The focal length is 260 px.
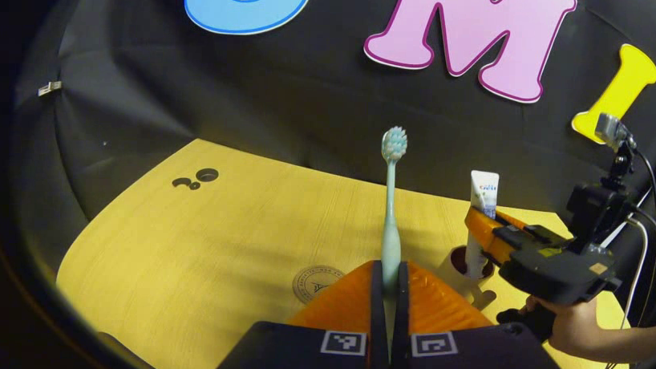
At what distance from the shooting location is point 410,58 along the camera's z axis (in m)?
0.369

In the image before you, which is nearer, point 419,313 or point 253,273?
point 419,313

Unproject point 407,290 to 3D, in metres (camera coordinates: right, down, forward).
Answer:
(0.031, 0.054, 0.100)

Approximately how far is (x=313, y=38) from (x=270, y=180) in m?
0.358

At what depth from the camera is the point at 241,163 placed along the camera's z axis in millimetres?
630

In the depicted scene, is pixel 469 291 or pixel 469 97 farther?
pixel 469 97

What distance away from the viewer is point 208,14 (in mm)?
350

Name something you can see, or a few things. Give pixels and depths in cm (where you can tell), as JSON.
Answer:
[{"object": "yellow desktop", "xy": [201, 260], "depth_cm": 37.4}, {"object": "round coaster", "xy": [313, 281], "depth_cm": 37.8}, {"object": "cup", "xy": [459, 265]}]

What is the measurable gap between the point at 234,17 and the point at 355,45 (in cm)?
23.9

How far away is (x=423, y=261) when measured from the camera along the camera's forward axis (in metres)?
0.427

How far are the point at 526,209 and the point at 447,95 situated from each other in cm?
48.7

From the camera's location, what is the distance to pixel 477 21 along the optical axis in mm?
290

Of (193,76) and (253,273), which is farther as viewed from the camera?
(193,76)

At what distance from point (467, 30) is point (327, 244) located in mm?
491

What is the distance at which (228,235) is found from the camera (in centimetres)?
43.3

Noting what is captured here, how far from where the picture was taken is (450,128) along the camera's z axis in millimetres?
461

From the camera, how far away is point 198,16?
1.158ft

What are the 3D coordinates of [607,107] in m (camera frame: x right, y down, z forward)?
(0.629, -0.182, 0.295)
